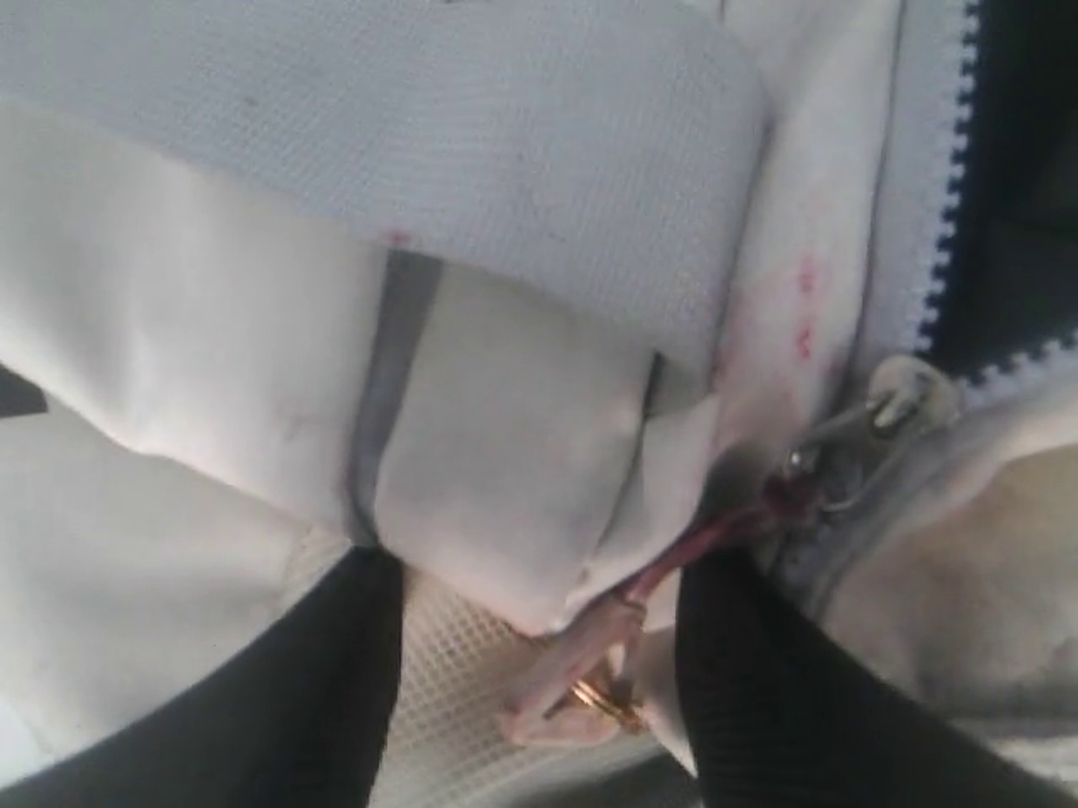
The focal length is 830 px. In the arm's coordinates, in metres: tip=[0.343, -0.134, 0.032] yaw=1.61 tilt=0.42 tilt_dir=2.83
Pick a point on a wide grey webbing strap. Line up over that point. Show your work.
Wide grey webbing strap: pixel (563, 147)
Going straight down, the gripper lands at: (547, 587)
Error right in the image ≈ -0.004 m
Error up in the image ≈ 0.055 m
Image right, in the arm's axes = (cos(yaw), sin(yaw)) = (cos(1.61), sin(1.61)) = (-0.039, 0.999)
Image up, in the arm's axes = (-sin(yaw), cos(yaw)) = (-0.999, -0.039)
Move = error right × image right + error up × image up = -0.004 × (-0.039, 0.999) + 0.055 × (-0.999, -0.039) = (-0.055, -0.006) m
Goal = tip + move = (0.343, -0.134) + (-0.055, -0.006) = (0.288, -0.140) m
Distance to move = √((-0.055)² + (-0.006)²) = 0.055 m
Lined up before the move (within 0.02 m)? 0.055 ≥ 0.02, so no
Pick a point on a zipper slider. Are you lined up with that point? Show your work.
Zipper slider: pixel (922, 396)
Going straight down, the gripper lands at: (547, 587)
Error right in the image ≈ 0.040 m
Error up in the image ≈ 0.027 m
Image right, in the arm's axes = (cos(yaw), sin(yaw)) = (cos(1.61), sin(1.61)) = (-0.039, 0.999)
Image up, in the arm's axes = (-sin(yaw), cos(yaw)) = (-0.999, -0.039)
Move = error right × image right + error up × image up = 0.040 × (-0.039, 0.999) + 0.027 × (-0.999, -0.039) = (-0.029, 0.039) m
Goal = tip + move = (0.343, -0.134) + (-0.029, 0.039) = (0.314, -0.095) m
Distance to move = √((-0.029)² + 0.039²) = 0.049 m
Lined up (within 0.02 m)? 0.049 ≥ 0.02, so no
